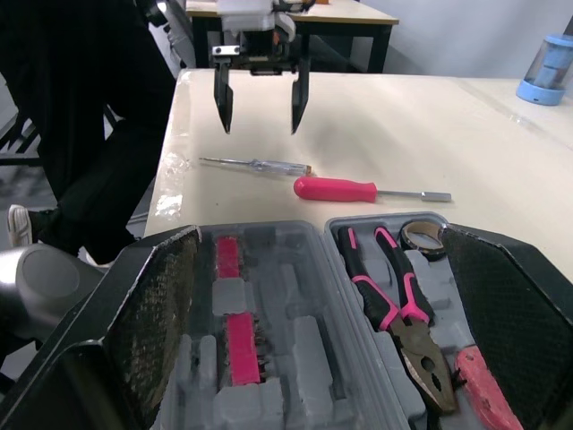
* **measured depth of the spot at pixel (252, 19) (cm):** 30.1
* **the spot at pixel (374, 172) z-depth (cm):** 41.3
* **estimated depth of the spot at pixel (339, 120) (cm):** 52.3
* **the spot at pixel (559, 76) camera range (cm):** 61.1
* **distance from camera to the spot at pixel (280, 359) (cm):** 21.8
* **viewer distance to the spot at pixel (392, 356) (cm):** 21.9
* **spatial distance the spot at pixel (352, 163) to the spot at pixel (374, 172) (cm):** 3.0
* **the spot at pixel (352, 163) depth from viewpoint (cm):** 42.4
